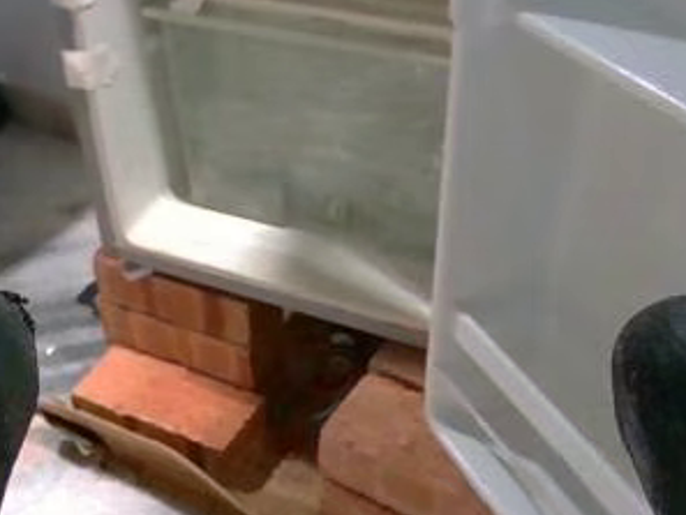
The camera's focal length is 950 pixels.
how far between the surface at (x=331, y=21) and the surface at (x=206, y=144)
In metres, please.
roughly 0.213 metres

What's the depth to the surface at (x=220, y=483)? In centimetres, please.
roughly 101.5 centimetres

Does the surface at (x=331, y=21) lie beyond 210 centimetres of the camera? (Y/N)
N

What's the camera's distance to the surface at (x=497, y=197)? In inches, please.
roughly 23.2 inches

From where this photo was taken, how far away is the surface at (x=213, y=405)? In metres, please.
roughly 1.039 metres

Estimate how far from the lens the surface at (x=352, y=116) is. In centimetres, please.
roughly 89.7 centimetres

